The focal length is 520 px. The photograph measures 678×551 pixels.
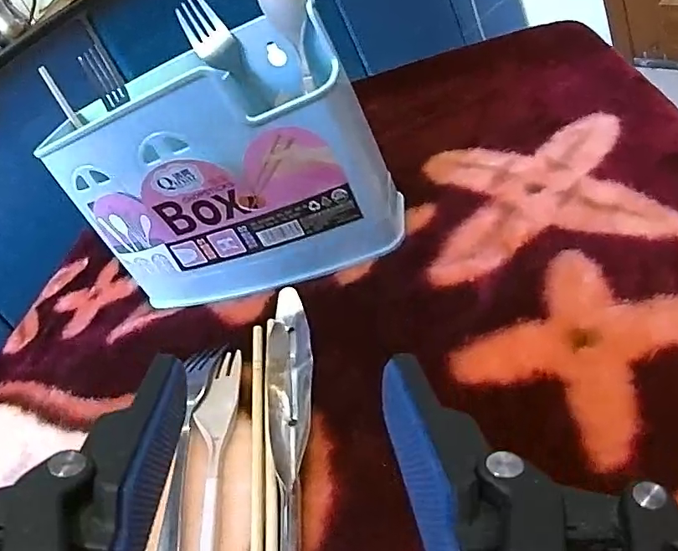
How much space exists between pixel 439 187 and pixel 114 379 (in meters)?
0.236

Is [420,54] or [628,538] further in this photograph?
[420,54]

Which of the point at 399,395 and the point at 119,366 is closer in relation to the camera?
the point at 399,395

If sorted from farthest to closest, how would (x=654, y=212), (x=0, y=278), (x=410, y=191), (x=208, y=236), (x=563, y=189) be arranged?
(x=0, y=278), (x=410, y=191), (x=208, y=236), (x=563, y=189), (x=654, y=212)

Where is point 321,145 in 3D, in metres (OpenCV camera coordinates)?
(-0.008, -0.066, 0.254)

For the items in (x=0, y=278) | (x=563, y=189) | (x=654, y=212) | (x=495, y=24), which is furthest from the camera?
(x=495, y=24)

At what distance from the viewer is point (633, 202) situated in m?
0.235

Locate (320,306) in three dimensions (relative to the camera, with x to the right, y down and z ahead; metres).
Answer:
(-0.010, 0.017, 0.278)

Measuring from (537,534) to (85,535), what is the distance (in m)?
0.067

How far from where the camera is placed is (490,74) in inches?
15.88

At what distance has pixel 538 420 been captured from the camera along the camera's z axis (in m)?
0.175

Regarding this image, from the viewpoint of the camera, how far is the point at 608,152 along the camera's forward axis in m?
0.271

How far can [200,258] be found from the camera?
0.308m

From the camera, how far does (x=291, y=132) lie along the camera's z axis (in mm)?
249

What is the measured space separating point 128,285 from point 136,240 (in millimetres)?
100

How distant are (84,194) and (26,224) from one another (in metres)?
0.470

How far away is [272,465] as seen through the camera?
204 mm

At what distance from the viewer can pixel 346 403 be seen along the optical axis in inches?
8.62

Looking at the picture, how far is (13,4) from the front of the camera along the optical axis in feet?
2.718

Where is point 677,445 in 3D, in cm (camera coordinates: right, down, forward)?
(11.7, 6.0, 14.1)

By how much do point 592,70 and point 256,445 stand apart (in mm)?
355

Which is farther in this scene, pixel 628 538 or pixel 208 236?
pixel 208 236

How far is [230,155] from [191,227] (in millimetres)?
57
